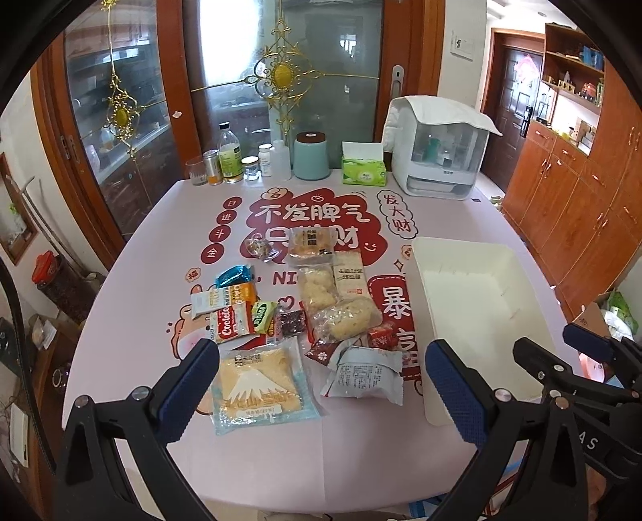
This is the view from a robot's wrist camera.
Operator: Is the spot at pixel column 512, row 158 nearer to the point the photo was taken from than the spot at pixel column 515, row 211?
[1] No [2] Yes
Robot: [1] No
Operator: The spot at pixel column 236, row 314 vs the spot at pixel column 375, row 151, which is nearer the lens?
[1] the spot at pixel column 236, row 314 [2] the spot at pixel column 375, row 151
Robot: [1] the spot at pixel column 236, row 314
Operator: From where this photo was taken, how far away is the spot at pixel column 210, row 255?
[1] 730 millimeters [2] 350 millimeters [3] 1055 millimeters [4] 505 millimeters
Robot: [4] 505 millimeters
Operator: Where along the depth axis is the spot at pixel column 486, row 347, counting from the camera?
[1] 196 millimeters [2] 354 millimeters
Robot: [2] 354 millimeters
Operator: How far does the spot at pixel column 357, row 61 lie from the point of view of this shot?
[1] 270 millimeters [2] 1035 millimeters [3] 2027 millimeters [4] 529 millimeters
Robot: [4] 529 millimeters
